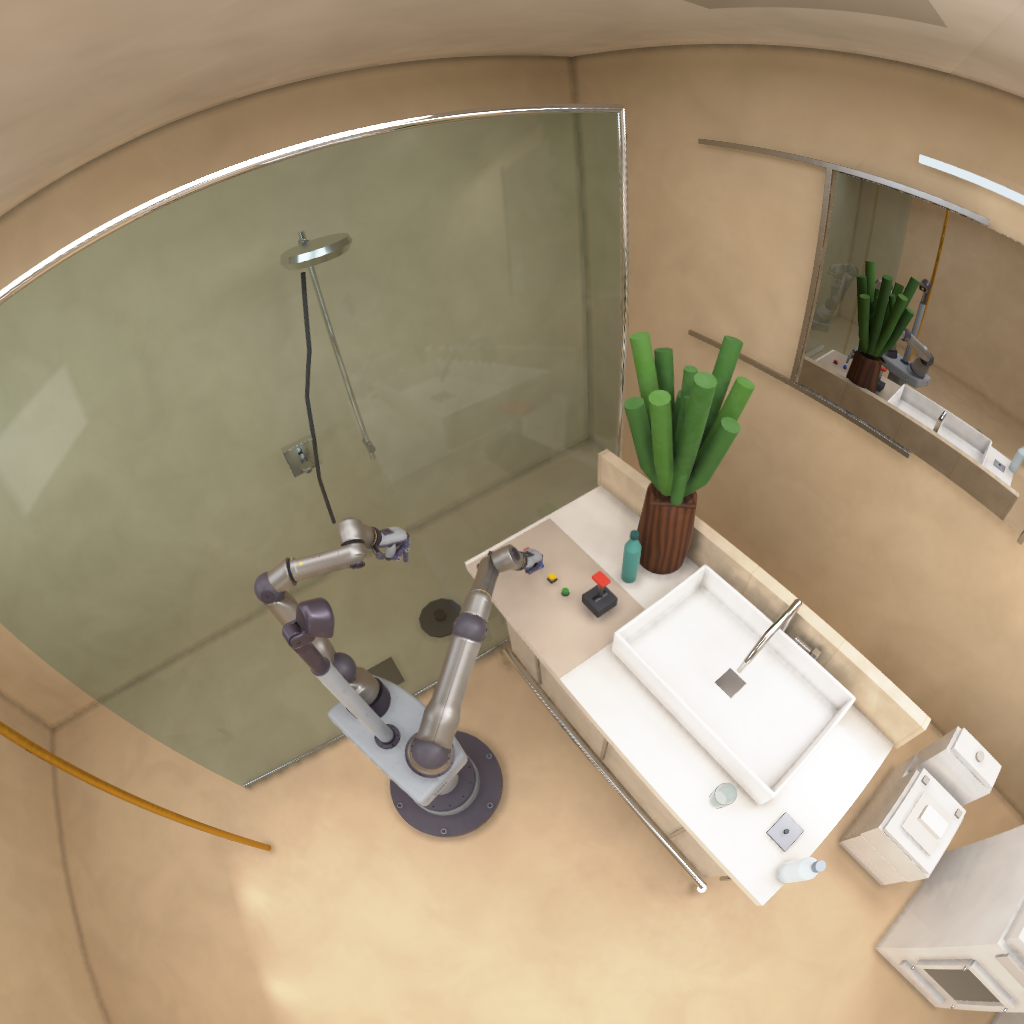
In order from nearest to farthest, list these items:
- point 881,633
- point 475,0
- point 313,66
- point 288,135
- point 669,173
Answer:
point 475,0 < point 313,66 < point 288,135 < point 669,173 < point 881,633

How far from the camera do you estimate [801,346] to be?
1.728m

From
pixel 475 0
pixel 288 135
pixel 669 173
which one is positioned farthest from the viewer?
pixel 669 173

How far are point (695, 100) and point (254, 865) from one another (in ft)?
13.573

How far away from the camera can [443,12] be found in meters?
0.840

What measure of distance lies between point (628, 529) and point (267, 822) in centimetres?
227.8

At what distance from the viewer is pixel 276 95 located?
51.94 inches

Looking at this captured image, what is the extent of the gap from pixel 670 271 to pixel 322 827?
129.94 inches

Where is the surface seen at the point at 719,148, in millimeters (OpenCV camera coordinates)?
(902, -1581, 1564)

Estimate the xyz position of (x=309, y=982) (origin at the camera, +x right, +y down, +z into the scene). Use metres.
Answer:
(-0.914, 2.123, 1.314)

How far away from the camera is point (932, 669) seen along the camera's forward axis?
5.668 ft

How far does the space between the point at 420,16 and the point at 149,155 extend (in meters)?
1.234

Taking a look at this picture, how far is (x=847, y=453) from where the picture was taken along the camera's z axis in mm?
1828

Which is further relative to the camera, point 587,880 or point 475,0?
point 587,880

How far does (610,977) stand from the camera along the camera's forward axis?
1.323m

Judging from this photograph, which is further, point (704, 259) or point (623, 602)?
point (704, 259)

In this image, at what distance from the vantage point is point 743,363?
2.135m

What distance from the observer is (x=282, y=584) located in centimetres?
123.5

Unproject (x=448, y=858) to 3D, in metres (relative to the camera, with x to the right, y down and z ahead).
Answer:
(-0.285, 1.553, 1.783)

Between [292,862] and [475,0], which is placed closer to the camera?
[475,0]

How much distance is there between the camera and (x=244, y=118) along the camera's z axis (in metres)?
1.313

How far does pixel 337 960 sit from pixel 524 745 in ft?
4.679

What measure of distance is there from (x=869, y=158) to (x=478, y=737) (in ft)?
9.815
